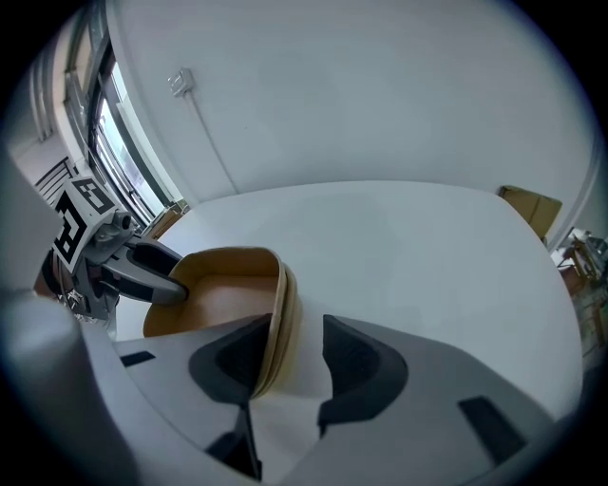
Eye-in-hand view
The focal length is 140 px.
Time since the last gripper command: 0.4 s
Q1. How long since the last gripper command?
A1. 0.4 s

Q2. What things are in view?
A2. Grippers, brown open container, white table, wall, window, black-and-white markers

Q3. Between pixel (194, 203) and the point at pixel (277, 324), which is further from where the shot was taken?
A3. Comparing how far the point at pixel (277, 324) and pixel (194, 203) are from the camera, the farther is pixel (194, 203).

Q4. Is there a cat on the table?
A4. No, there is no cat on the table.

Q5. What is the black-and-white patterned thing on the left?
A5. It is a set of square printed markers attached to another gripper.

